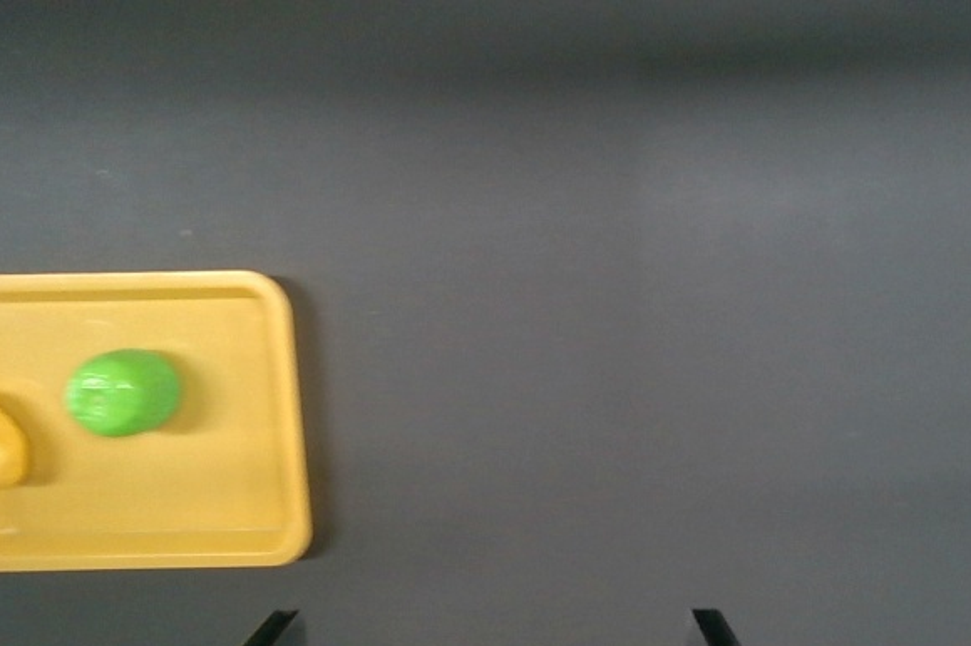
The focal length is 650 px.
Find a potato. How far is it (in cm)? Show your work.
Pixel: (0, 444)
Edges: (8, 414), (8, 486)
Span in the image = 486 − 414 = 72 px
Actual span ≈ 6.3 cm
Distance = focal length × actual span / span in the image = 650 × 6.3 / 72 = 56.9 cm
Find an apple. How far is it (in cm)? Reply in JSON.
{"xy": [124, 392], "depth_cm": 51.4}
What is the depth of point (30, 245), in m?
0.556
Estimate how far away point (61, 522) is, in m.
0.603
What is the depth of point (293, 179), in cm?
54.8
